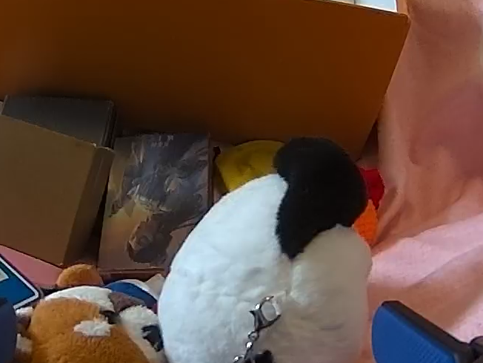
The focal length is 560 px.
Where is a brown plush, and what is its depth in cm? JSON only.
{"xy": [95, 353], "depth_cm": 16.0}
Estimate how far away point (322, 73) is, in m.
0.291
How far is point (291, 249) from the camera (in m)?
0.157
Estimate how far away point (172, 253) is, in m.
0.282
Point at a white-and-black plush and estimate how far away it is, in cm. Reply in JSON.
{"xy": [266, 265], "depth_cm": 15.6}
